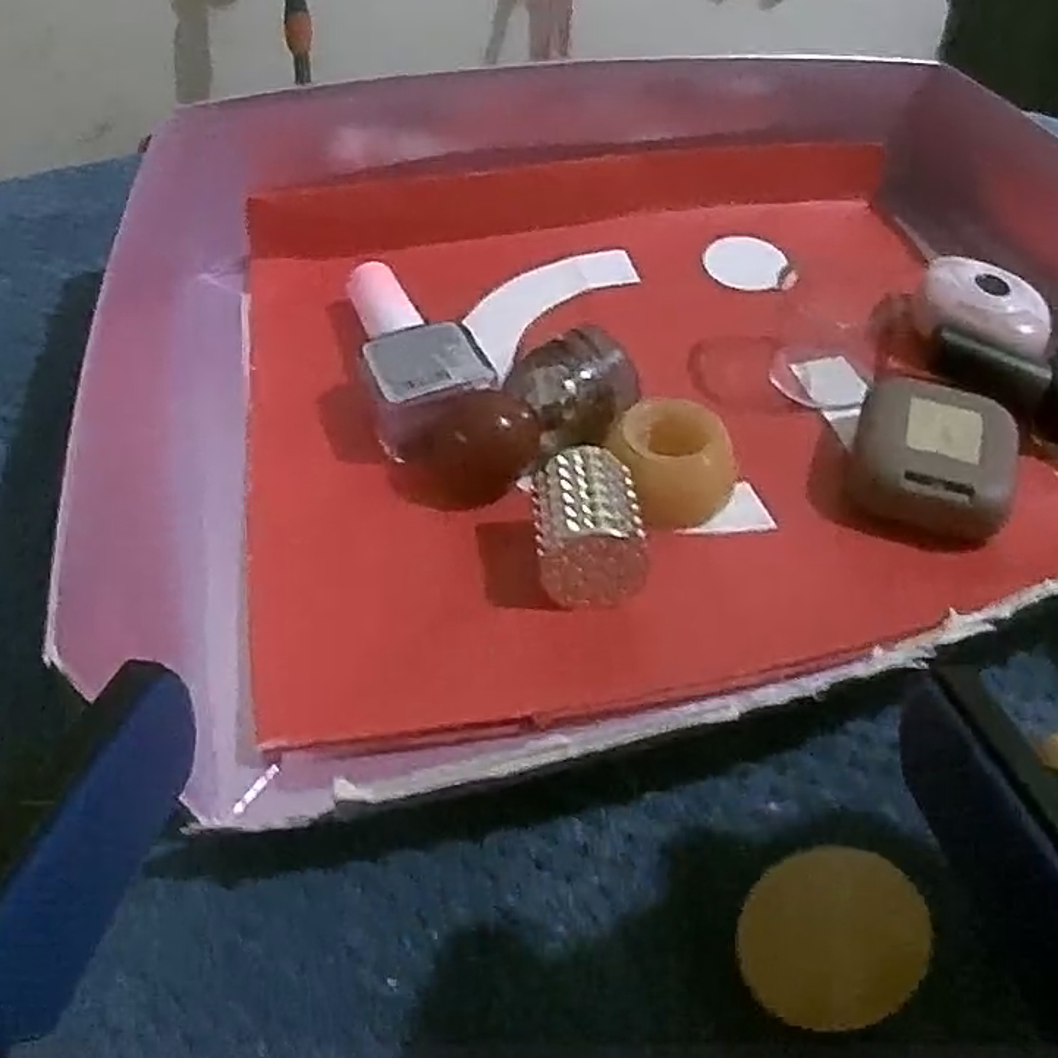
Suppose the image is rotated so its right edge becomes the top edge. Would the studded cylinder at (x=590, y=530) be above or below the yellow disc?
below
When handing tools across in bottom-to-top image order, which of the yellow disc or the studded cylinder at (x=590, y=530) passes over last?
the studded cylinder
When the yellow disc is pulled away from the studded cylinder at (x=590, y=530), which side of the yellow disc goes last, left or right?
left
